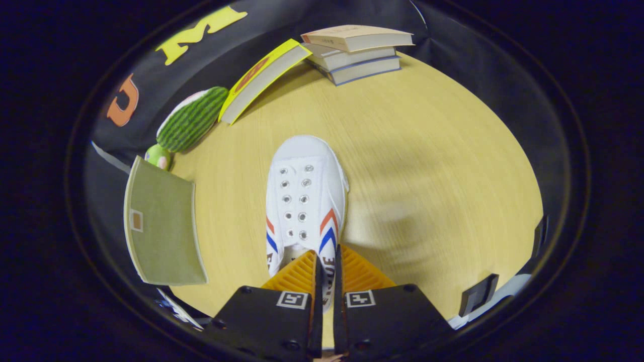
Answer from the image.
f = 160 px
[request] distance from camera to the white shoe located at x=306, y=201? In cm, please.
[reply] 15.1 cm.
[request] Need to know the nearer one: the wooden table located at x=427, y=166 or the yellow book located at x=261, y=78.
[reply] The wooden table.
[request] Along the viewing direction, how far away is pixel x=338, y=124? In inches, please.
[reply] 9.2 in.
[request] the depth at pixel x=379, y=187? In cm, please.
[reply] 17.7 cm.
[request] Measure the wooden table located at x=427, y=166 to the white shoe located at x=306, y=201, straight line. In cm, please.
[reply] 15.1 cm.
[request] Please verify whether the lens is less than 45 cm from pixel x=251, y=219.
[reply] Yes.
